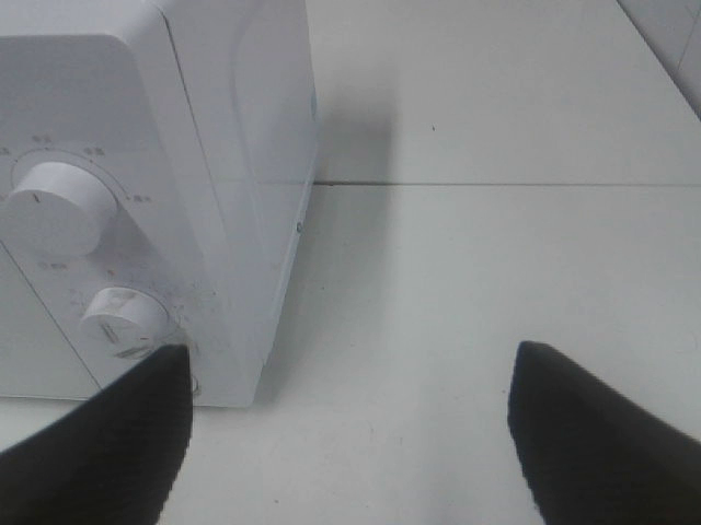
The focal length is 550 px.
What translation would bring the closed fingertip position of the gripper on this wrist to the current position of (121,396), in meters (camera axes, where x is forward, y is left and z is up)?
(-0.029, 0.038, 0.005)

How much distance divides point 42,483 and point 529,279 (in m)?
0.401

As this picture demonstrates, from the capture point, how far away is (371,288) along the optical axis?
42.8 centimetres

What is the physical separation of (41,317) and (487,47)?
641 millimetres

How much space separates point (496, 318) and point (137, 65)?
301 millimetres

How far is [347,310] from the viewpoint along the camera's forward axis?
41.2 cm

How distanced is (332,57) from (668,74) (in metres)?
0.413

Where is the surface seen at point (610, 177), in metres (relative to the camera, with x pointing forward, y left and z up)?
(0.513, -0.242, 0.059)

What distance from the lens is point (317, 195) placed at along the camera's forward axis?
0.520m

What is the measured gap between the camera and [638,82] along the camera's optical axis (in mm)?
643

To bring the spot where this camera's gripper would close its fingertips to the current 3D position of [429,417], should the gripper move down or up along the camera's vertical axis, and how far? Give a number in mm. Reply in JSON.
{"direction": "down", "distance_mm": 79}

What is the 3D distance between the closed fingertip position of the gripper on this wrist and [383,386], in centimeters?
25.0

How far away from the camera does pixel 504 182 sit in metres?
0.519

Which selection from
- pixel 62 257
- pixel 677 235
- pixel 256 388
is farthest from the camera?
pixel 677 235

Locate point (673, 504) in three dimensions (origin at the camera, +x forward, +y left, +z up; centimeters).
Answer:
(6.7, -3.9, -3.2)

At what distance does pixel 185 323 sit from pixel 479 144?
0.386m

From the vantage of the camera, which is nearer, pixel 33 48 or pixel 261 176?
pixel 33 48

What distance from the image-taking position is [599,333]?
0.385m

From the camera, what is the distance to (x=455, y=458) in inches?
12.65

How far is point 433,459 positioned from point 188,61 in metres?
0.251

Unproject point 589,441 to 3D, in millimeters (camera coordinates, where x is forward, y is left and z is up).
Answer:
(88, -38, -32)

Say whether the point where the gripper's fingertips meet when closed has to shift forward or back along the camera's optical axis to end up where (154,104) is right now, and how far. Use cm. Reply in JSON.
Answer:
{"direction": "forward", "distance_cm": 7.8}

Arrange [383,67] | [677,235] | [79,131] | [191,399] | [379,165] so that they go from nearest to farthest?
[191,399], [79,131], [677,235], [379,165], [383,67]

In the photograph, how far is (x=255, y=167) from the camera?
0.325m

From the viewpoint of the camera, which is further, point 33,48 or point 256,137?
point 256,137

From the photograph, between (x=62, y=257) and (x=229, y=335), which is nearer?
(x=62, y=257)

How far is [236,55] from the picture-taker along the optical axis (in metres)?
0.281
